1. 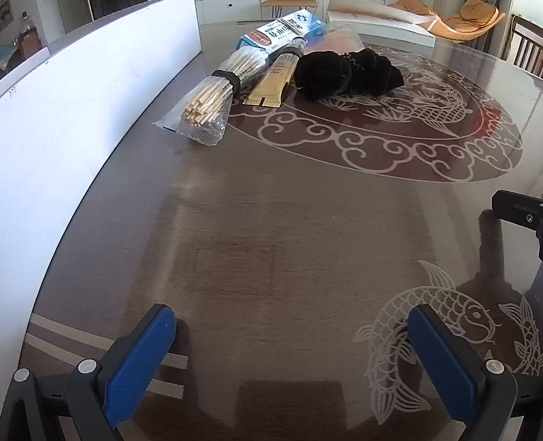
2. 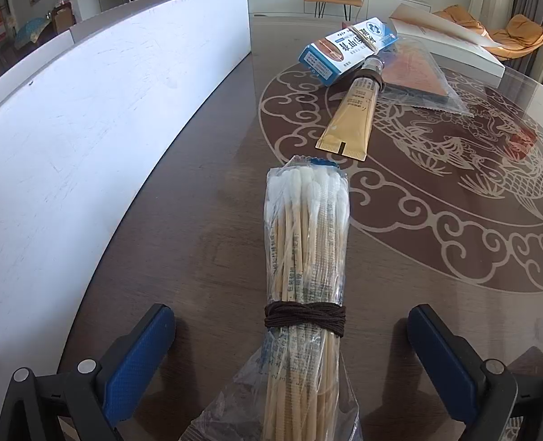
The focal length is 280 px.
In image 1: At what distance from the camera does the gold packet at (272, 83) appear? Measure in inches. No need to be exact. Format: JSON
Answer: {"answer_in": 9}
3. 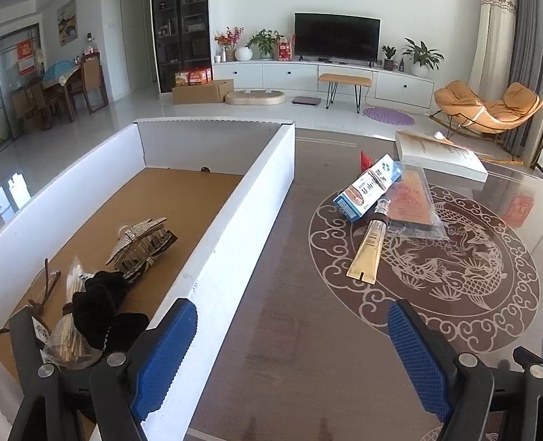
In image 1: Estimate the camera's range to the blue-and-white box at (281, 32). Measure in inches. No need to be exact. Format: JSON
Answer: {"answer_in": 11}
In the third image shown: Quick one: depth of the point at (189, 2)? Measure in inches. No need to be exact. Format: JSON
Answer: {"answer_in": 95}
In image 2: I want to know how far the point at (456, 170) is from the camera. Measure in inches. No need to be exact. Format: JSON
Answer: {"answer_in": 6}
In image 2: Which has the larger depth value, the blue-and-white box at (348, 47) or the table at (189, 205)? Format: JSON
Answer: {"answer": "blue-and-white box"}
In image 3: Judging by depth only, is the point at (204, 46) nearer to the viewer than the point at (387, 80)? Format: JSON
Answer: {"answer": false}
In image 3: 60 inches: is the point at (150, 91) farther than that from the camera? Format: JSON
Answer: {"answer": true}
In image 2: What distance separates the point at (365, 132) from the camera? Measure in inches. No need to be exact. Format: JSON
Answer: {"answer_in": 7}
